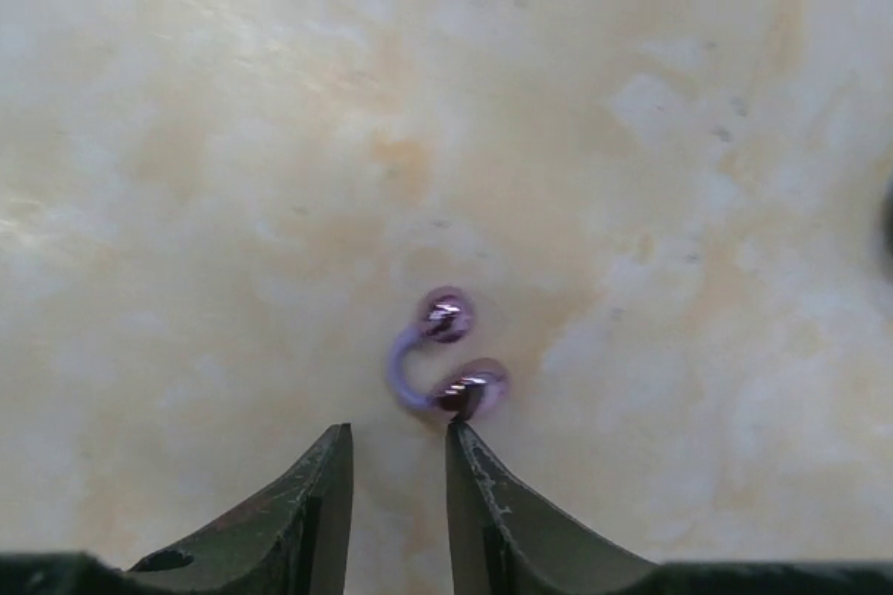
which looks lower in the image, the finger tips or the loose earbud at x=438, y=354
the finger tips
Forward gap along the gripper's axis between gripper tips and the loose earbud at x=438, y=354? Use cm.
1.7 centimeters
